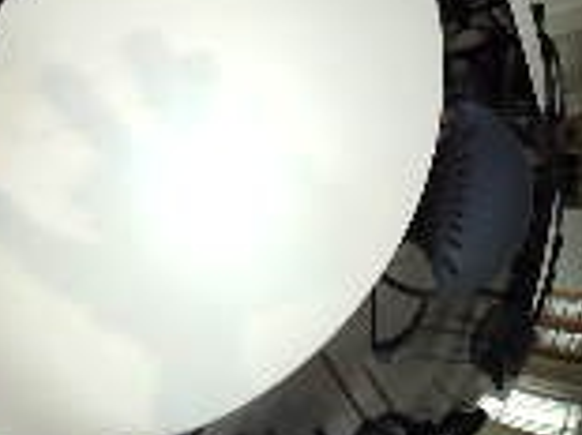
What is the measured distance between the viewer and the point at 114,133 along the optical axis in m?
0.147

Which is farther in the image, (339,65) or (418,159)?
(418,159)

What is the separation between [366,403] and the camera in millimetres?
2198

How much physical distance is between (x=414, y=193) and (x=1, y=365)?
44.9cm

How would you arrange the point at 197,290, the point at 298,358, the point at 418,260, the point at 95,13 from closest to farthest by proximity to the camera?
the point at 95,13
the point at 197,290
the point at 298,358
the point at 418,260

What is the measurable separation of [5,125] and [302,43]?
23.5 centimetres

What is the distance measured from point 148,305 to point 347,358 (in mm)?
2130

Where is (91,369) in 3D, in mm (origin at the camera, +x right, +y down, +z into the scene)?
(-130, 117, 158)

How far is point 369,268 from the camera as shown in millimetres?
321

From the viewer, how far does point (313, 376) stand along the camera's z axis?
178.3cm

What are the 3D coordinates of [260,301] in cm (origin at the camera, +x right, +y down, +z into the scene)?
(-2.2, 7.0, 23.4)

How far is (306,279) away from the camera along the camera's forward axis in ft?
0.857

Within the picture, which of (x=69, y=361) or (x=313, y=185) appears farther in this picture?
(x=313, y=185)

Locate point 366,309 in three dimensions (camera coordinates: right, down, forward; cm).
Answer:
(53.9, 64.1, 201.3)

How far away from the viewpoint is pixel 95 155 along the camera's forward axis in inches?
5.62

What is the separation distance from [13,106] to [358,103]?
0.287 meters

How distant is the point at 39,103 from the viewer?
0.370 ft

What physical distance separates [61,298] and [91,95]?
13.6 centimetres

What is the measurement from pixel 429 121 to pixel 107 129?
0.386 metres

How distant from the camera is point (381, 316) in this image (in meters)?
2.075

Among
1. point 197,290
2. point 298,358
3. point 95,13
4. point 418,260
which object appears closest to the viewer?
point 95,13

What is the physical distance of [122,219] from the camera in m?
0.159
